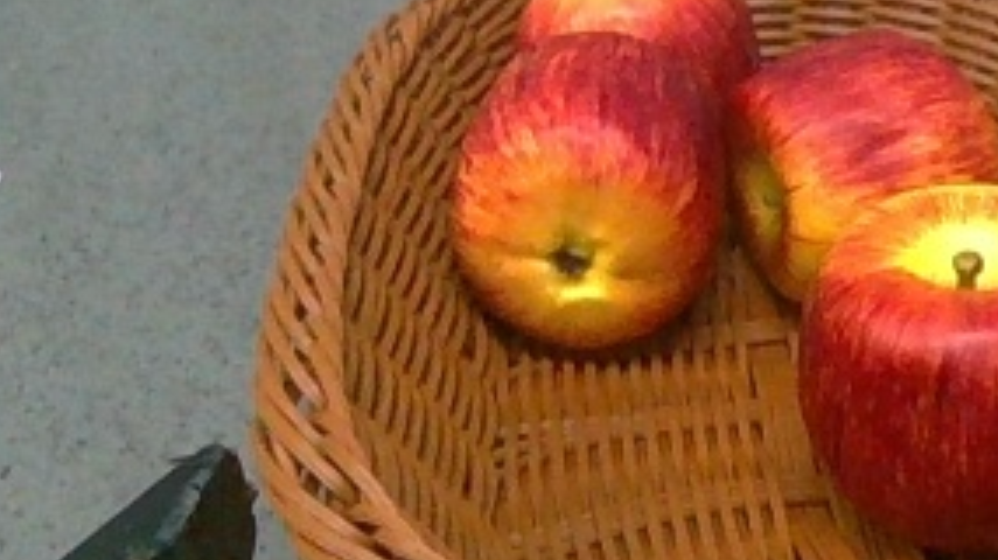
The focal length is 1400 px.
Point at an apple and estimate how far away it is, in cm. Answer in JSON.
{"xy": [975, 337], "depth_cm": 24.5}
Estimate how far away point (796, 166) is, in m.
0.334
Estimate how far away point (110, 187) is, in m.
0.427
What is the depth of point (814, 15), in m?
0.454
